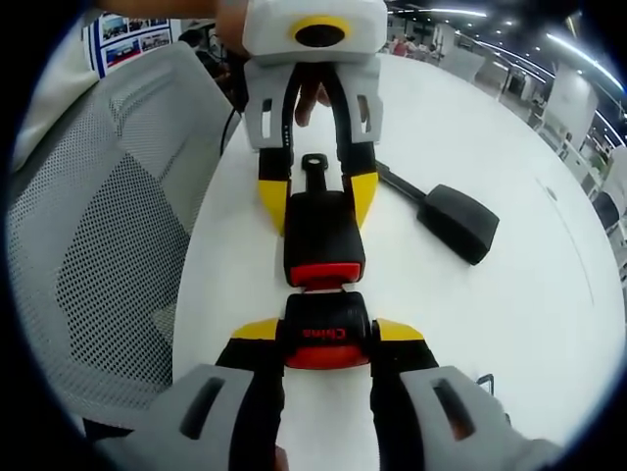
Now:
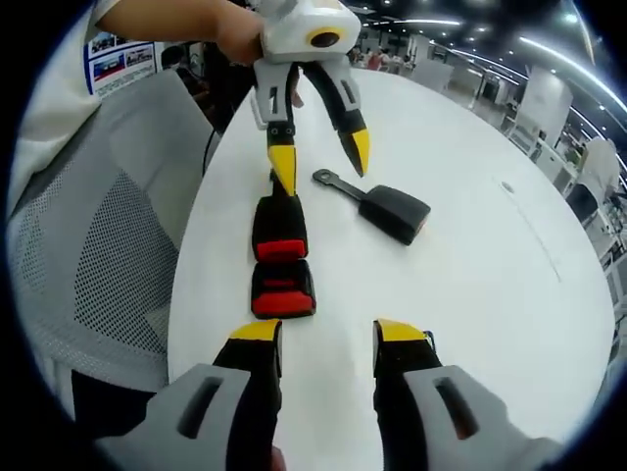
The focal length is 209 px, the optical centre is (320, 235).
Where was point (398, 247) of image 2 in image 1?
[463, 267]
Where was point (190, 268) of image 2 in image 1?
[204, 280]
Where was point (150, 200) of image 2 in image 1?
[163, 188]
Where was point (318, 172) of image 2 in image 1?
hidden
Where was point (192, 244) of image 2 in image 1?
[207, 248]
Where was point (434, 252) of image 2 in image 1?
[493, 271]
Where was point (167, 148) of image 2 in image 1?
[183, 129]
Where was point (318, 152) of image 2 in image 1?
hidden
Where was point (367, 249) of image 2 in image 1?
[428, 266]
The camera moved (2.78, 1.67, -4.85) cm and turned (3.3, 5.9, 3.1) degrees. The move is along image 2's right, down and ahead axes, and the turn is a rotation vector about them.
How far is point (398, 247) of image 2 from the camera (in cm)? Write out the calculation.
Match in image 1: (463, 267)
Lens distortion: too large to triangulate
Estimated depth ≈ 22.2 cm
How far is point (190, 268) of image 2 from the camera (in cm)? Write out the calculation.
Match in image 1: (204, 280)
Lens distortion: too large to triangulate
Estimated depth ≈ 18.7 cm
